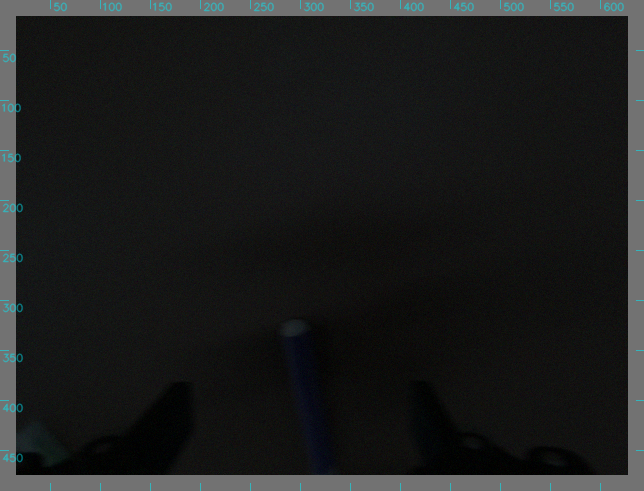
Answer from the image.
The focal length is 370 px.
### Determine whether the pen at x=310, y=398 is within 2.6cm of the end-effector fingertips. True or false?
false

